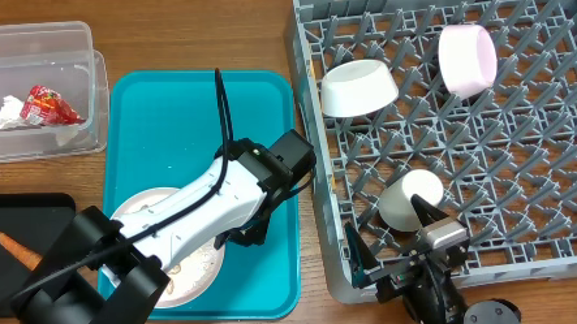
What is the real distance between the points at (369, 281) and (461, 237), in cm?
13.3
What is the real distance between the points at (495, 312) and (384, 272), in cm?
12.5
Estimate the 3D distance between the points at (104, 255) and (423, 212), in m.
0.437
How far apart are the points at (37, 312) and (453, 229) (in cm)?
48.0
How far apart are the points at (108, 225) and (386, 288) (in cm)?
36.1
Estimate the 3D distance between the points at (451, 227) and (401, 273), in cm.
8.8
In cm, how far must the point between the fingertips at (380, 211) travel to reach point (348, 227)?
5.1
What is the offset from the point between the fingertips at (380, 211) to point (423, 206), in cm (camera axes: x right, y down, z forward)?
5.0, -0.7, -1.3
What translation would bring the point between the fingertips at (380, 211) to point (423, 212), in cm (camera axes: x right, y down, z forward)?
5.5, 0.2, 0.3
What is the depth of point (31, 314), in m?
0.481
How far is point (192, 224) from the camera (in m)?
0.521
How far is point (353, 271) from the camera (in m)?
0.732
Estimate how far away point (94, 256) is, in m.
0.508
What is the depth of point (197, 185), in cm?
56.1
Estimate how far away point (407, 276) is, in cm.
67.5
